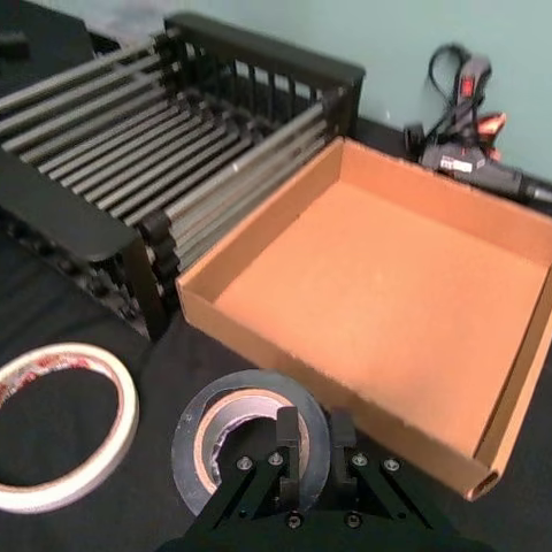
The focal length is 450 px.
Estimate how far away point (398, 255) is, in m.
0.347
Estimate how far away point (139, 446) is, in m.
0.244
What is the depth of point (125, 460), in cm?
24.0
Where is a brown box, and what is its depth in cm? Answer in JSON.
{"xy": [388, 266], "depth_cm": 33.9}
